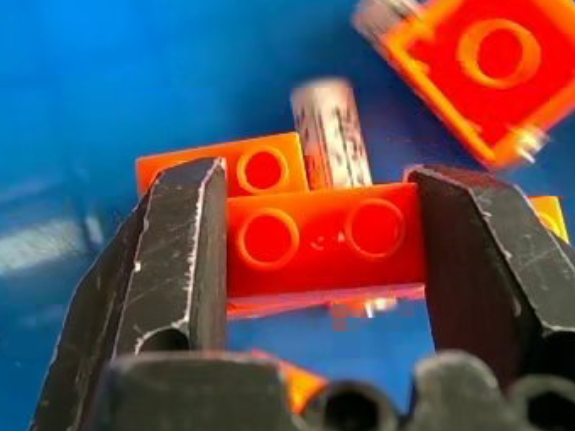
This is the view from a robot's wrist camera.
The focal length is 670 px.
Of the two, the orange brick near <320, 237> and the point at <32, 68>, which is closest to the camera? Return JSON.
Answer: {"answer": "orange brick near <320, 237>"}
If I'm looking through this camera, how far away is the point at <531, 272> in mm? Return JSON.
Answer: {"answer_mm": 74}
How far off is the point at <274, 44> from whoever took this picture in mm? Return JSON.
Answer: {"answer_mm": 166}
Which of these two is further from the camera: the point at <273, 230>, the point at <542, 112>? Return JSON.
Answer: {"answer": "point at <542, 112>"}
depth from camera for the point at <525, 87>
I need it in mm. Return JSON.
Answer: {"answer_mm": 139}
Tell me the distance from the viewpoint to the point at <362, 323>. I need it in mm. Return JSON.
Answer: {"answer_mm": 152}
